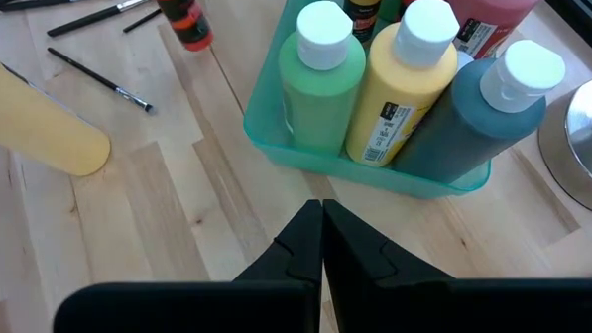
Depth-wise, of the spot at pixel (418,126) and the spot at pixel (135,140), the nearer is the spot at pixel (418,126).
From the viewpoint of this photo, the spot at pixel (279,168) is 30.3 centimetres away.
The camera's distance to the spot at pixel (538,30) is greater than its distance to the spot at pixel (526,128) by 18.1 centimetres.
The spot at pixel (322,32) is at a depth of 15.0 centimetres.
